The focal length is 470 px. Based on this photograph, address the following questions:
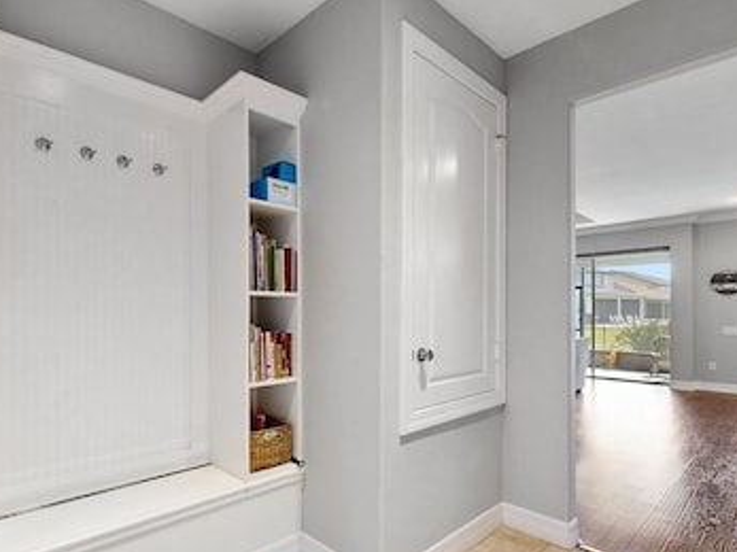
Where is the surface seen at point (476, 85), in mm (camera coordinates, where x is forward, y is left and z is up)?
(2433, -508, 920)

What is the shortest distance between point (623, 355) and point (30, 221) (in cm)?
949

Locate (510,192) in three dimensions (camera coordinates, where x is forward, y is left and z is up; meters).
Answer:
(2.63, -0.74, 0.43)

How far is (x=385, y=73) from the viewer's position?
193 cm

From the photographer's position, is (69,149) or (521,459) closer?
(69,149)

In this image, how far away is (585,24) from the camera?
2473 millimetres

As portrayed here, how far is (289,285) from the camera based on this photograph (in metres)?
2.16

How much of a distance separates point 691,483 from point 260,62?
3.86 meters

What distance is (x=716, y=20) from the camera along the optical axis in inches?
84.5

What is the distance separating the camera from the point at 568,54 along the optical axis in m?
2.52

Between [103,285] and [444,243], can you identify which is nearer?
[103,285]

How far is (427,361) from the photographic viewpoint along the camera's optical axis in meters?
2.04

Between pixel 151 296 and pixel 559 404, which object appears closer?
pixel 151 296

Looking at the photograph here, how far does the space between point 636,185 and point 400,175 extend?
4.77 m

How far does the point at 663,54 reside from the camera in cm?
226

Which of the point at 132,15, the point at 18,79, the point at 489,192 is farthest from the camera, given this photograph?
the point at 489,192

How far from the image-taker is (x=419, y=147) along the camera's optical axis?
6.76 feet

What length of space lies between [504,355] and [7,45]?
8.39 feet

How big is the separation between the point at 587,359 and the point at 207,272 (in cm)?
723

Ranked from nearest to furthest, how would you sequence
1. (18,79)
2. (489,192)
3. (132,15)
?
(18,79), (132,15), (489,192)

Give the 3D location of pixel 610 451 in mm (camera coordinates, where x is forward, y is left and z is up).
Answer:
(4066, -2015, -1506)

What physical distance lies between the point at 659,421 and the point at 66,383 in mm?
5737

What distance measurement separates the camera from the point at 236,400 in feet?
6.46
